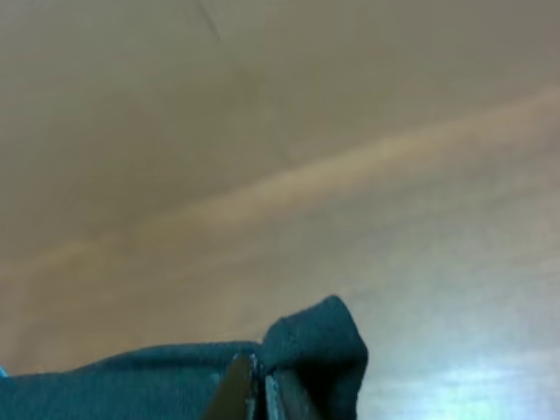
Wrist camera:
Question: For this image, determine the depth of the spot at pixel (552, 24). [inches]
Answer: 23.5

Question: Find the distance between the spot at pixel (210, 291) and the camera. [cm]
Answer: 68.9

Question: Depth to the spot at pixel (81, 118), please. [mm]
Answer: 654

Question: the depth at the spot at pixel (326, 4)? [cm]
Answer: 55.4

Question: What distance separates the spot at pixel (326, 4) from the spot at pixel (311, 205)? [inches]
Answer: 11.3

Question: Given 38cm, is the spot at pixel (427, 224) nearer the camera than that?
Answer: nope

